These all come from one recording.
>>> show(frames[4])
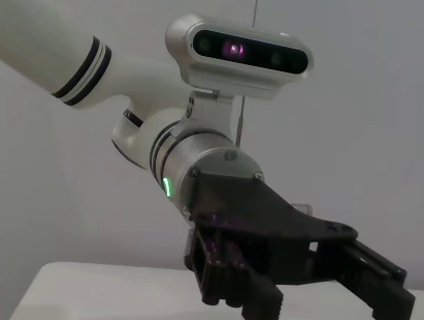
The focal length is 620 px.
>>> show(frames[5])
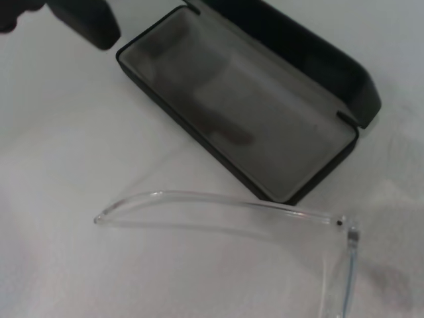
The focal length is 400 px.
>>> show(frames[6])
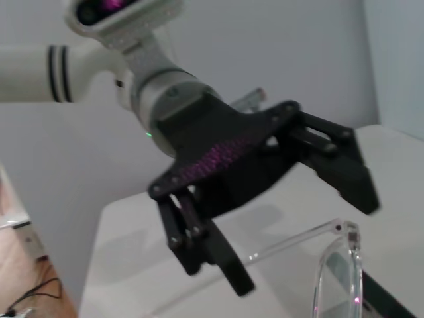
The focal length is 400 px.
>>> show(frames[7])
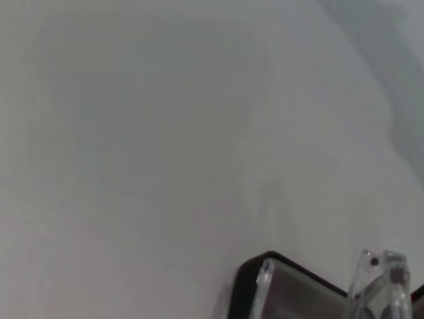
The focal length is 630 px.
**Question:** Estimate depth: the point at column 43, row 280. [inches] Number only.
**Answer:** 7.2

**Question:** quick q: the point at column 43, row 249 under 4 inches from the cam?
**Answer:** no

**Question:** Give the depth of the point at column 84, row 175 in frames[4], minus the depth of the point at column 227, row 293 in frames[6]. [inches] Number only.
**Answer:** 12.7

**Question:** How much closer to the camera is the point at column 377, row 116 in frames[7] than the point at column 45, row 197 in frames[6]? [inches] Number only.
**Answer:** 17.4

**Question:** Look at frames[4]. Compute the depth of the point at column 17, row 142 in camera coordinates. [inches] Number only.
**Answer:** 30.4

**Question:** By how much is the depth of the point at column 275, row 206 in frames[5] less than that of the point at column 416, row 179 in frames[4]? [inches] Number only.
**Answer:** 23.1

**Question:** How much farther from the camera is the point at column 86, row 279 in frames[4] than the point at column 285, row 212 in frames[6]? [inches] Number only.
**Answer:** 4.4

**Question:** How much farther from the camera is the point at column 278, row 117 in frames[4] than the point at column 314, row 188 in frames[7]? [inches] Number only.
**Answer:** 19.8

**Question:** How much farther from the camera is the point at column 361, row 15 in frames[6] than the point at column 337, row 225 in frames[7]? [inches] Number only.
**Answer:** 18.7

